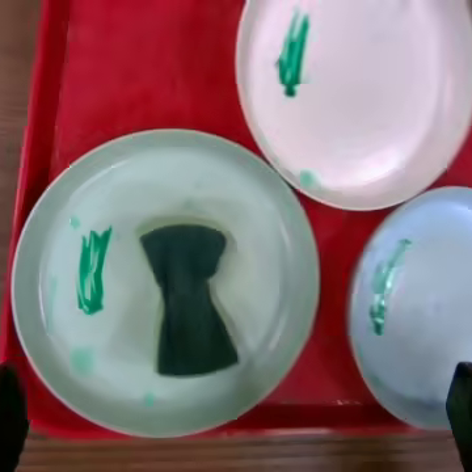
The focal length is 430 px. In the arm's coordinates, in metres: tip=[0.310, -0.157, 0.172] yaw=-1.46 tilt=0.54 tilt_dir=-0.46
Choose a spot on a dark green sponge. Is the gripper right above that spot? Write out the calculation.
Dark green sponge: pixel (188, 315)
Where the gripper would land: (148, 288)
Error right in the picture ≈ 0.020 m
Error up in the picture ≈ -0.013 m
Picture right, in the arm's axes = (cos(yaw), sin(yaw)) = (cos(-1.46), sin(-1.46)) = (0.111, -0.994)
Picture up, in the arm's axes = (-sin(yaw), cos(yaw)) = (0.994, 0.111)
Move = error right × picture right + error up × picture up = 0.020 × (0.111, -0.994) + (-0.013) × (0.994, 0.111) = (-0.011, -0.021) m
New position = tip + move = (0.310, -0.157) + (-0.011, -0.021) = (0.299, -0.178) m
Length of the move = √((-0.011)² + (-0.021)²) = 0.024 m
Lined up (within 0.02 m)? 0.024 ≥ 0.02, so no
